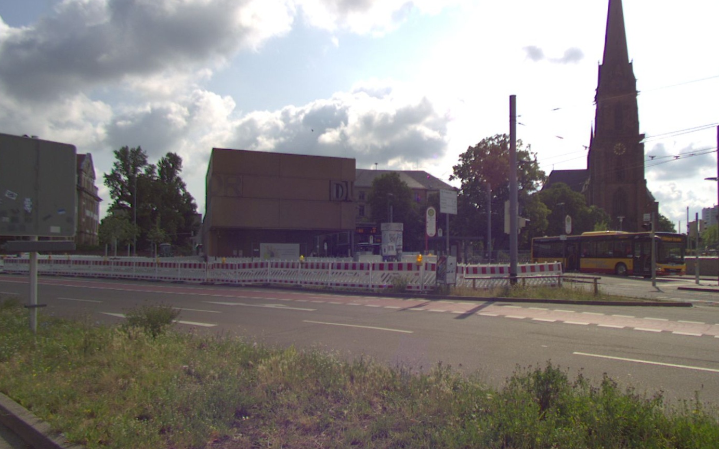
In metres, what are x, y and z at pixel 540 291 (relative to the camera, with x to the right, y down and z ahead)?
(6.18, 2.21, 17.27)

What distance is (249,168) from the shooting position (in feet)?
108

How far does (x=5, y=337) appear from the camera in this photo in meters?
8.44

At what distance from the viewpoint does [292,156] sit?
33637mm

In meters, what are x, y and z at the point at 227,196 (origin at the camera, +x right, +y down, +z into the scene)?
(-7.99, -1.64, 32.30)

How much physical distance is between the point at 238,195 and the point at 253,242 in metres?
4.63

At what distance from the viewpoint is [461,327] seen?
10.2m

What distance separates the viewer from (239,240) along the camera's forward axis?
3580cm

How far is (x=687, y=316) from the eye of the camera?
11.8 metres

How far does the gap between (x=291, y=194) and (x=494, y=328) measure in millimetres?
24708

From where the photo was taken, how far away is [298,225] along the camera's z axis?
110 feet

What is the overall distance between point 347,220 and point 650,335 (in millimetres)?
26238

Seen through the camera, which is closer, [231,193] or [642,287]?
[642,287]

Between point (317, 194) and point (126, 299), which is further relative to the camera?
point (317, 194)

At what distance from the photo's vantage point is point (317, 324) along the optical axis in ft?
36.7

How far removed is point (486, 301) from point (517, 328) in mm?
5152

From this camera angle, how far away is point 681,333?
366 inches

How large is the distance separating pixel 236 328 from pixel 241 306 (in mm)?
4094

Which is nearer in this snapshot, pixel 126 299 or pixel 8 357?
pixel 8 357

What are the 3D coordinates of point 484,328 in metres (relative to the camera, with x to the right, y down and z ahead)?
(2.49, 2.02, 10.16)

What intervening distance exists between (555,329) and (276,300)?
9.43 metres

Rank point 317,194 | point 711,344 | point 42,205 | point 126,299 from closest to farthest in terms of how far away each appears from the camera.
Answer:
point 711,344 < point 42,205 < point 126,299 < point 317,194

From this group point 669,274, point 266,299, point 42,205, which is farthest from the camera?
point 669,274
